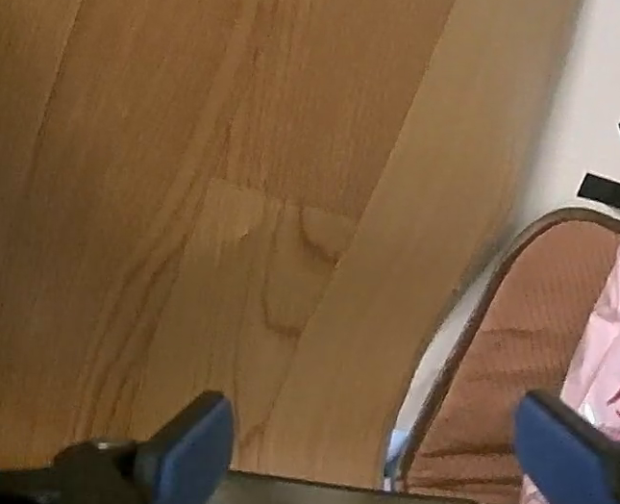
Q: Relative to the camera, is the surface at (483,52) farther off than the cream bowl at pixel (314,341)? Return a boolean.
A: not in this picture
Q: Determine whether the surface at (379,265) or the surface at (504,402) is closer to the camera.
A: surface at (379,265)
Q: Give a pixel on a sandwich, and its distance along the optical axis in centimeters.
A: no sandwich visible
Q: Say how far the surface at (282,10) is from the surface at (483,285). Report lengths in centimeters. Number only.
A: 23
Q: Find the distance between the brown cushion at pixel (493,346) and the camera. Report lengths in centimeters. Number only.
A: 47
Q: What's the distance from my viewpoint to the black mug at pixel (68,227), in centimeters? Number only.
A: not in this picture
